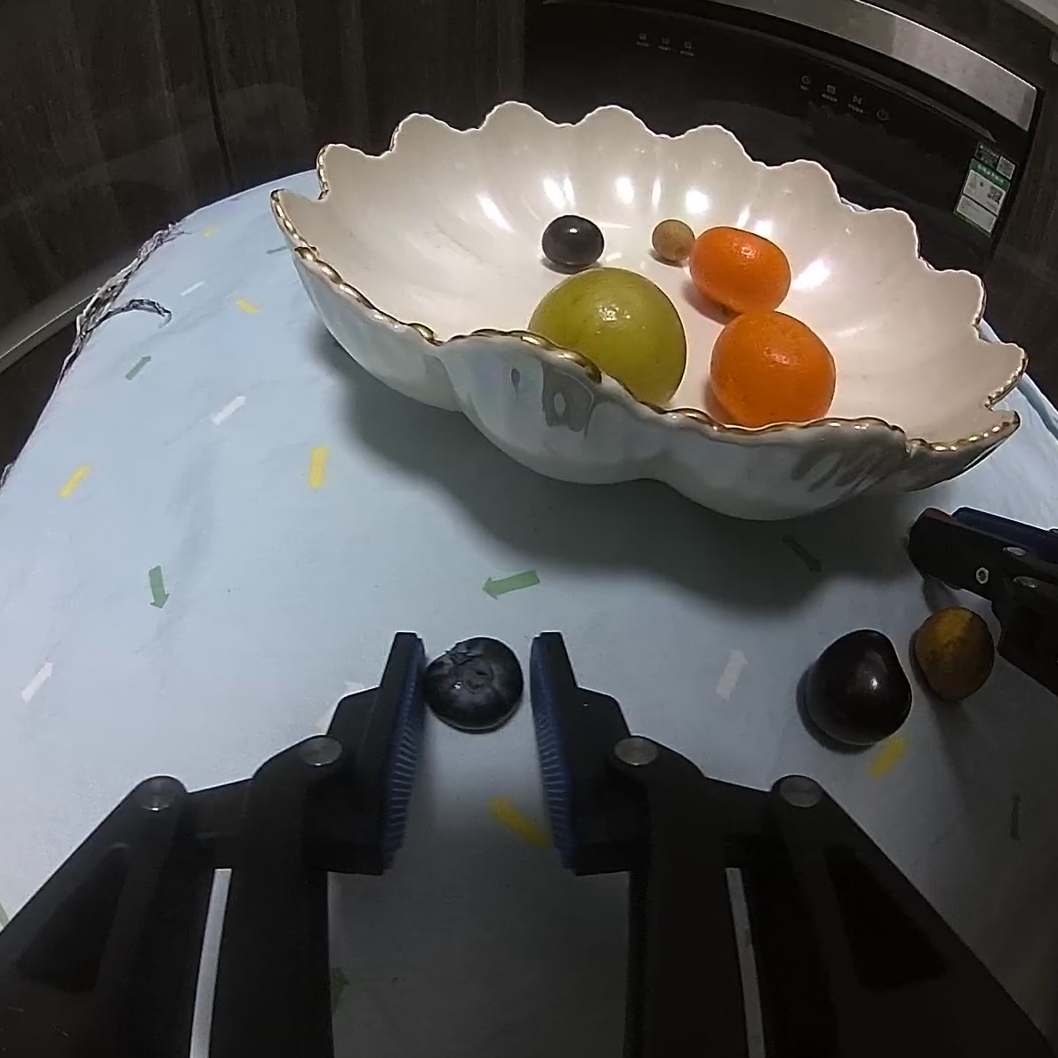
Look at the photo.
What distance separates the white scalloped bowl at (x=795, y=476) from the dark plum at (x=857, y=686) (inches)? About 2.1 in
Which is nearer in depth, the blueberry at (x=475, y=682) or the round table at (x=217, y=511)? The blueberry
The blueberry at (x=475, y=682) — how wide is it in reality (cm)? About 2.2 cm
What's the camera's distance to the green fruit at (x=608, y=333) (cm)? About 13.5 cm
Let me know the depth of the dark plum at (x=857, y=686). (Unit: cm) About 9.9 cm
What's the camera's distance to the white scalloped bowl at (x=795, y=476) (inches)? About 3.7 in
